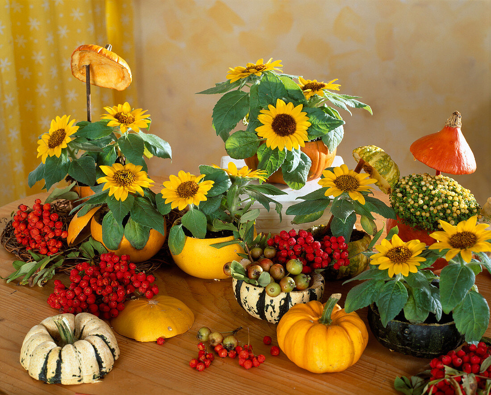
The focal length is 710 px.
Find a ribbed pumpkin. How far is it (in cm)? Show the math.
Pixel: (69, 349)
Edge pixels: (21, 354), (117, 344)
Apparent size = sqrt((117 - 21)**2 + (354 - 344)**2) = 97 px
Physical size ~ 12.4 cm
Distance from the camera = focal length * physical size / apparent size = 710 * 12.4 / 97 = 90.8 cm
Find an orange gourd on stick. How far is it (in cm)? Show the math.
Pixel: (446, 149)
Edge pixels: (414, 141), (475, 158)
Apparent size = sqrt((475 - 414)**2 + (158 - 141)**2) = 63 px
Physical size ~ 9.8 cm
Distance from the camera = focal length * physical size / apparent size = 710 * 9.8 / 63 = 110.4 cm
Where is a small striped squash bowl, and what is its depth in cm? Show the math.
Pixel: (275, 304)
Edge pixels: (237, 301), (323, 292)
Apparent size = sqrt((323 - 237)**2 + (301 - 292)**2) = 86 px
Physical size ~ 12.1 cm
Distance from the camera = focal length * physical size / apparent size = 710 * 12.1 / 86 = 99.9 cm
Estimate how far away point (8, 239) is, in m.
1.243
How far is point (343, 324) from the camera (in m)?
0.933
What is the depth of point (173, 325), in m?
0.993
